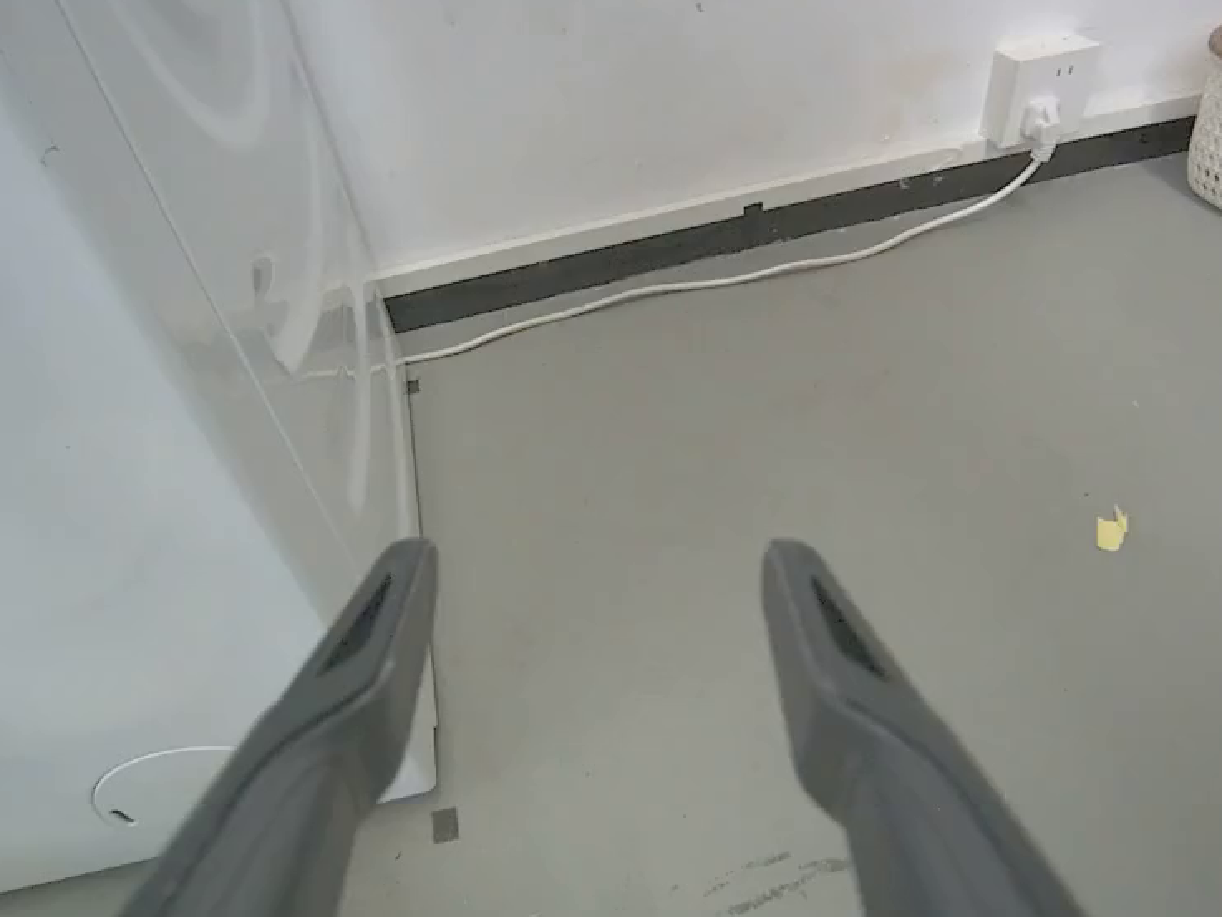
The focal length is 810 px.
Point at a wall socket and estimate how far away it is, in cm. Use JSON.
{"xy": [1042, 63], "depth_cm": 76.6}
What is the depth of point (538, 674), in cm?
57.4
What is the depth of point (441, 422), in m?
0.774
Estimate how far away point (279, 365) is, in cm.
36.1
